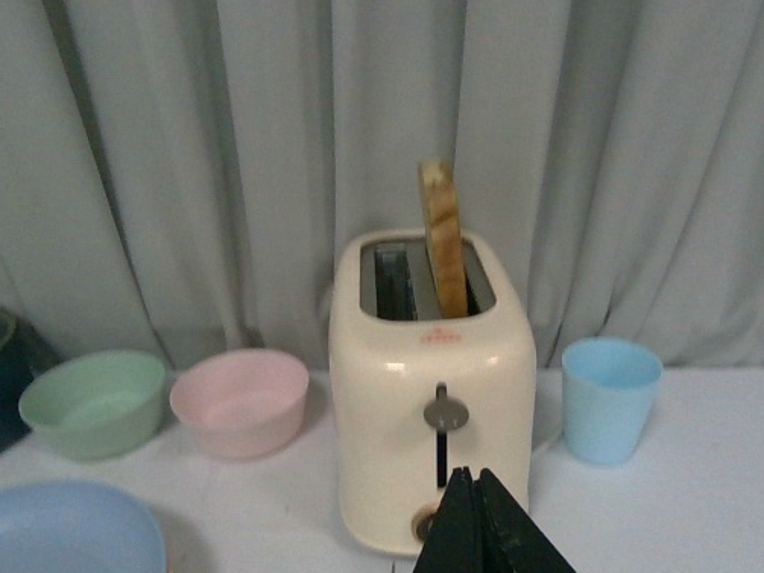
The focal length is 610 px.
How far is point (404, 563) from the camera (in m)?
0.407
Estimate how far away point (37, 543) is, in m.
0.413
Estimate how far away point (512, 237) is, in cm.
50.7
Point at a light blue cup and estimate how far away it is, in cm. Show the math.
Location: (612, 376)
Edges: (612, 338), (612, 462)
Size in pixels = 462 - 338 = 124 px
Physical size ~ 10.0 cm
Distance from the camera = focal length * physical size / size in pixels = 610 * 10.0 / 124 = 49.2 cm
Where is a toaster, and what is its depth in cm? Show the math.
Location: (433, 391)
Edges: (332, 396), (533, 386)
Size in pixels = sqrt((533 - 332)**2 + (396 - 386)**2) = 201 px
Physical size ~ 11.9 cm
Distance from the camera = focal length * physical size / size in pixels = 610 * 11.9 / 201 = 36.1 cm
